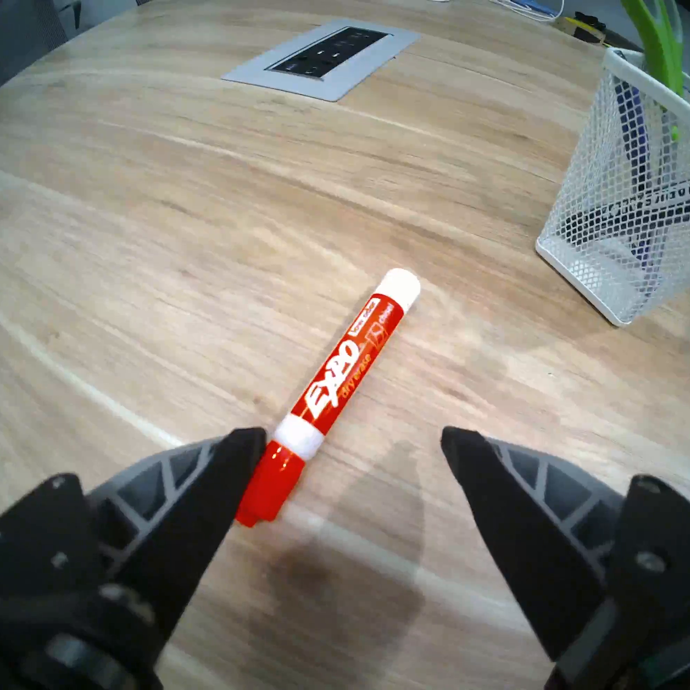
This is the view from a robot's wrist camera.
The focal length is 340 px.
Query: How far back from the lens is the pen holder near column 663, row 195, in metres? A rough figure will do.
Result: About 0.11 metres
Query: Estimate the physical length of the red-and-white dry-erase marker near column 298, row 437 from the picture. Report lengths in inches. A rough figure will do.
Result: About 5 inches
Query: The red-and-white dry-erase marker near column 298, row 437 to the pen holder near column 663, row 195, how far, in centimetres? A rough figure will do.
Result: About 17 centimetres
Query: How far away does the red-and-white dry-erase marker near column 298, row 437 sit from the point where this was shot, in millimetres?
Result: About 120 millimetres
